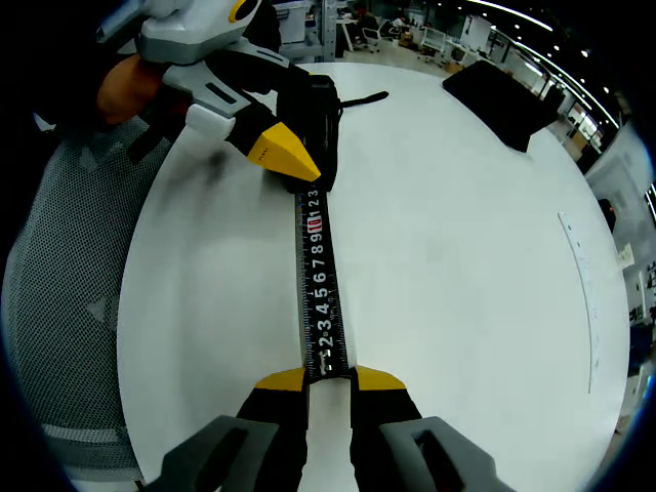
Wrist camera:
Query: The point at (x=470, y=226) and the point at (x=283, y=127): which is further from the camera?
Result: point at (x=470, y=226)
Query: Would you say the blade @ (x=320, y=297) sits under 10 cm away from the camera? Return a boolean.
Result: false
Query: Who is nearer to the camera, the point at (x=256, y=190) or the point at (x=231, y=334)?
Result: point at (x=231, y=334)
